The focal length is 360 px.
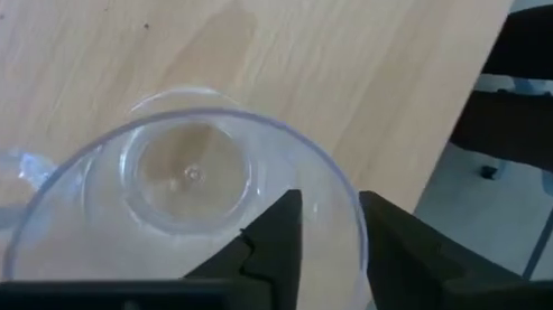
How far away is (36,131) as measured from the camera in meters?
0.134

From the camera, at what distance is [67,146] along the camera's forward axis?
0.453ft

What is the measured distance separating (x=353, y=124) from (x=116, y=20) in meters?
0.109

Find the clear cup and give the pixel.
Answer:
(185, 212)

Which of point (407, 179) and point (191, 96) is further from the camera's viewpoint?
point (407, 179)

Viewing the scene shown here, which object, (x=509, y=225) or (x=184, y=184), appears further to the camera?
(x=509, y=225)

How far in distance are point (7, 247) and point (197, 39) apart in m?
0.105

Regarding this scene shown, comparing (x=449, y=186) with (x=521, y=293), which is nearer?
(x=521, y=293)

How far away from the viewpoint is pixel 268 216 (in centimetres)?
8.6

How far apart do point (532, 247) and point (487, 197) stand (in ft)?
1.018

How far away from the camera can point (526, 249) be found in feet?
3.944

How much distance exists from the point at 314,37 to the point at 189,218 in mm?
96

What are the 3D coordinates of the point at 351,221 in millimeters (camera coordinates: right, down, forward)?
(39, 34, 186)

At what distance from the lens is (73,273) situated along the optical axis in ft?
0.484

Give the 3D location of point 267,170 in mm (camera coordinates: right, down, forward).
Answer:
(-4, 7, 166)

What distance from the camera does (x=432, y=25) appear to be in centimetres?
17.3

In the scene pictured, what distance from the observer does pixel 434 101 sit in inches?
7.25

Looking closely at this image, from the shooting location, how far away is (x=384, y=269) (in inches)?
3.23
